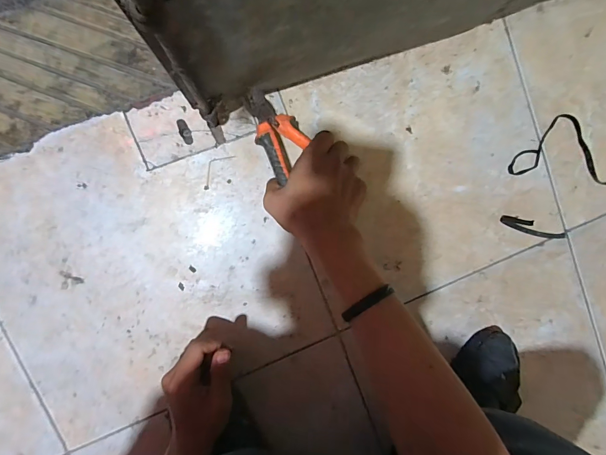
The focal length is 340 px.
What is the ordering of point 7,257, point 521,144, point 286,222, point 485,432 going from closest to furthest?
point 485,432 < point 286,222 < point 7,257 < point 521,144

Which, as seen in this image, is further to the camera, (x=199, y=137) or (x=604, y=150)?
(x=604, y=150)

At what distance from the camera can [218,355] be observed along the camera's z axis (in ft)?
1.251

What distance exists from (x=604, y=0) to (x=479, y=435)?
65.1cm

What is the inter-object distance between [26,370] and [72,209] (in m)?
0.222

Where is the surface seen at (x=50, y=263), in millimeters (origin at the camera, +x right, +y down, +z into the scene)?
(-326, 46, 453)

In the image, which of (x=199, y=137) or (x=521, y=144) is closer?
(x=199, y=137)

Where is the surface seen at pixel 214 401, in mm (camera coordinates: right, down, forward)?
(-100, 196, 391)

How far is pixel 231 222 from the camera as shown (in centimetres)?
47.8

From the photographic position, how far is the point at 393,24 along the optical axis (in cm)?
35.8

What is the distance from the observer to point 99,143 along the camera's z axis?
1.472 ft

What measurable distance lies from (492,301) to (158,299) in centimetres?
49.7

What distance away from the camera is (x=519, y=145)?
1.719 feet

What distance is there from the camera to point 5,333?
45.4 cm

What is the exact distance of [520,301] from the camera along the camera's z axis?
1.793 ft

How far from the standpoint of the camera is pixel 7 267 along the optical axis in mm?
448

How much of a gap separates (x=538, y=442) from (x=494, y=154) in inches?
14.85

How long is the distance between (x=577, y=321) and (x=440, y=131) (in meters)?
0.388

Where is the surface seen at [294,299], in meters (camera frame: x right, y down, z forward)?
(-0.011, 0.104, 0.500)

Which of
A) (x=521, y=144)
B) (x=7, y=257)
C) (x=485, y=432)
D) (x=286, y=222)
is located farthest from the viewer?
(x=521, y=144)

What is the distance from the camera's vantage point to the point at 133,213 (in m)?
0.460

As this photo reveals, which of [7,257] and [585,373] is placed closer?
[7,257]

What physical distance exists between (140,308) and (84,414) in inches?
6.47
